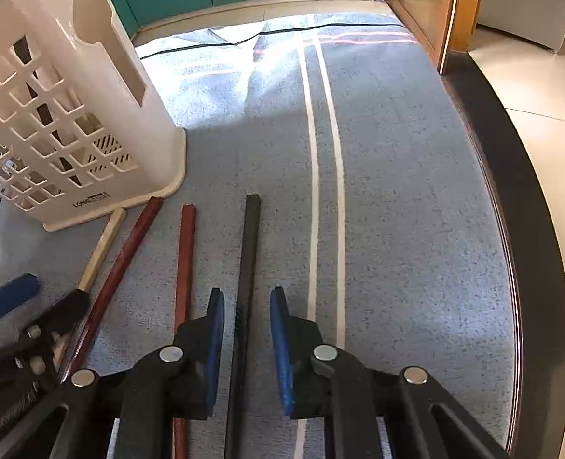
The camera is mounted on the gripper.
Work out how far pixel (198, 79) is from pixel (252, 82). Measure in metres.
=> The distance is about 0.054 m.
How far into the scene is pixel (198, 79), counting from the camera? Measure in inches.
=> About 8.8 in.
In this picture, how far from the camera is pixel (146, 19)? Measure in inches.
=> 45.0 in.
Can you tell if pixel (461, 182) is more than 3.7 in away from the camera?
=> yes
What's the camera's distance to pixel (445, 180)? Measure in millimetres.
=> Depth: 143 mm.
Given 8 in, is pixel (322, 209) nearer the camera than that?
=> yes
